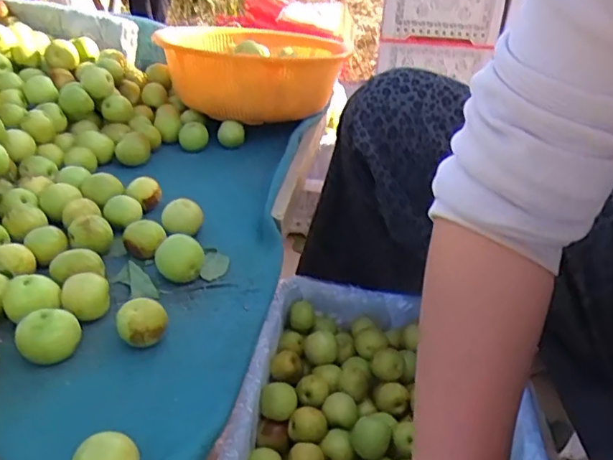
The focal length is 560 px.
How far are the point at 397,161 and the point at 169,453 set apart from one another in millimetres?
356

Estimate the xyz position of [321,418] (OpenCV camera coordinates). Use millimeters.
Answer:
(15, 186, 547)

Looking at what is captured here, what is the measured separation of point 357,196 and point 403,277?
10.7 cm

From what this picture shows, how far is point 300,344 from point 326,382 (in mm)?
59

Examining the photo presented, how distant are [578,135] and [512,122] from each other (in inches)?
1.30

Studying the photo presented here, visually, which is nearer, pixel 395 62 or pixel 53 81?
pixel 53 81

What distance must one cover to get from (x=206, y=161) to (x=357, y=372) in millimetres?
308

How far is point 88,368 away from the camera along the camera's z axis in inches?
15.24

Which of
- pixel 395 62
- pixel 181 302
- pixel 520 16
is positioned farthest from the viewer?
pixel 395 62

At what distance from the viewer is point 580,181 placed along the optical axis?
30.2 centimetres

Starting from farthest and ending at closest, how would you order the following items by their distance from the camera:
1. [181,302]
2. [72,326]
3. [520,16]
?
[181,302]
[72,326]
[520,16]

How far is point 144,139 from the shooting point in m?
0.684

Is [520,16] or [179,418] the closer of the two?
[520,16]

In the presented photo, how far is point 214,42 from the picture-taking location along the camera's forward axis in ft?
2.802

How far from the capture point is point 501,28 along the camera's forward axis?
2.015 metres

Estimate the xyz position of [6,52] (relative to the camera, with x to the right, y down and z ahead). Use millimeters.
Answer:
(-385, -228, 722)

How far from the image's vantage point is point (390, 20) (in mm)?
2025

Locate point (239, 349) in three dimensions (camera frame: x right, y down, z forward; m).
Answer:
(-0.050, 0.090, 0.417)

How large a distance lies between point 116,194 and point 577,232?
1.339 feet

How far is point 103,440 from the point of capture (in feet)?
0.999

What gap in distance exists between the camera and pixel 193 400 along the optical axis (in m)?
0.369

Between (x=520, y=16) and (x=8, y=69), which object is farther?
(x=8, y=69)

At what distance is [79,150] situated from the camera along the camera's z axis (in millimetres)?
630
